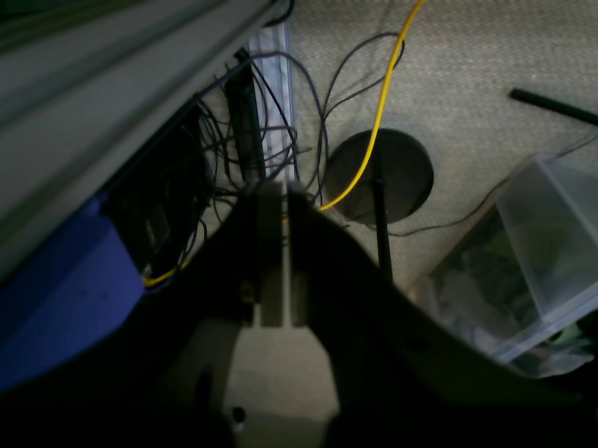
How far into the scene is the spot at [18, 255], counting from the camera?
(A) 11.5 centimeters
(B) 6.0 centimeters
A
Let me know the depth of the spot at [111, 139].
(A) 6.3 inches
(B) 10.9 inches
A
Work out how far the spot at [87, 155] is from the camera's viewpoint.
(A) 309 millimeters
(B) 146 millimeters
B
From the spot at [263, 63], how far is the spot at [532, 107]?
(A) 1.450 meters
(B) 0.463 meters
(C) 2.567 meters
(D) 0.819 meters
B
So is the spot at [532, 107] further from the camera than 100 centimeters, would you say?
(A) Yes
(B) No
B
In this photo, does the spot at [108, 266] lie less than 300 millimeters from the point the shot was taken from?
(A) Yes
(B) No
A
